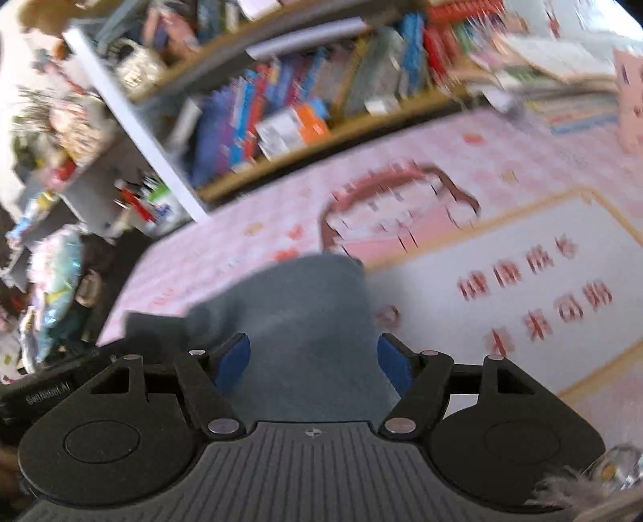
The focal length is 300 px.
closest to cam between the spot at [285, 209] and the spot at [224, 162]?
The spot at [285, 209].

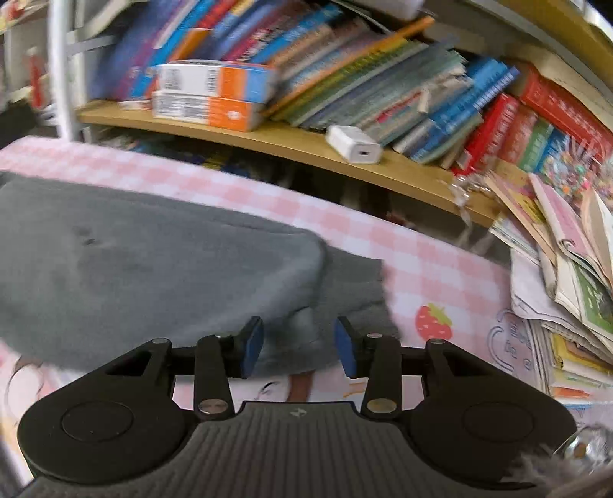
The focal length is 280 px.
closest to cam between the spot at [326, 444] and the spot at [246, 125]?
The spot at [326, 444].

